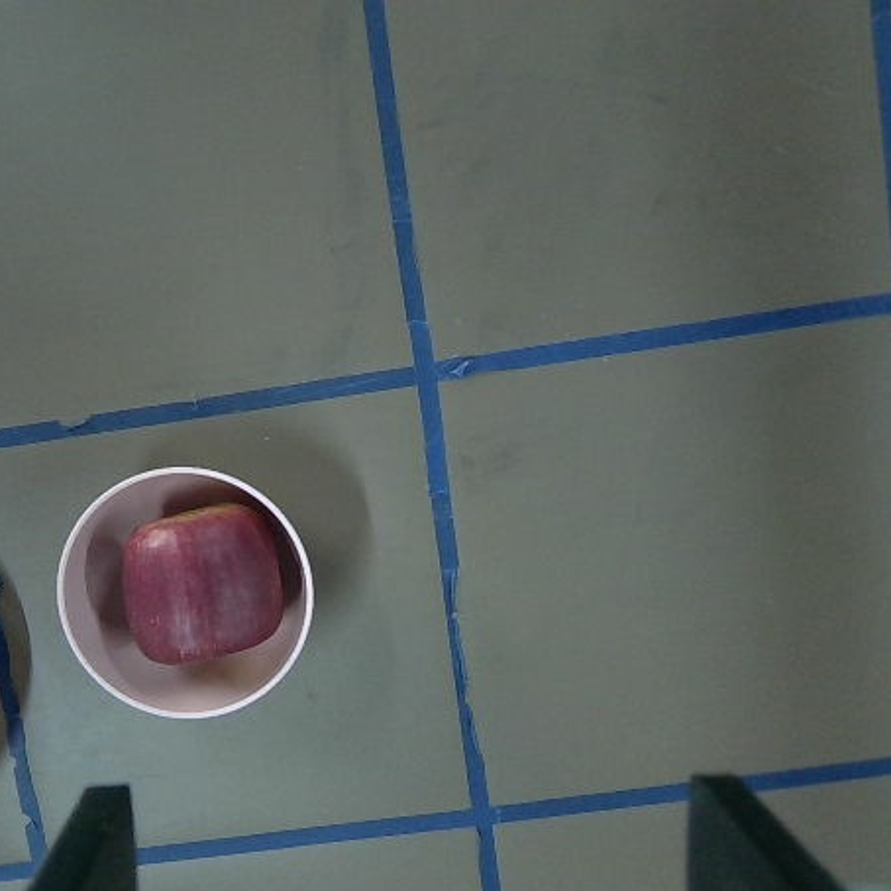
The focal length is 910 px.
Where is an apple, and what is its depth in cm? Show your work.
Position in the image: (201, 568)
Edges: (124, 603), (277, 565)
Size in pixels = sqrt((277 - 124)^2 + (603 - 565)^2) = 158 px
True size: about 7.1 cm
Distance = focal length * true size / size in pixels = 910 * 7.1 / 158 = 40.9 cm
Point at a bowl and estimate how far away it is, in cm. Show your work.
Position in the image: (222, 685)
Edges: (57, 592), (313, 592)
Size in pixels = 313 - 57 = 256 px
True size: about 12.1 cm
Distance = focal length * true size / size in pixels = 910 * 12.1 / 256 = 43.0 cm
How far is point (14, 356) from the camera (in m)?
0.464
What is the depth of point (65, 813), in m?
0.495
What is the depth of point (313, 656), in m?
0.478
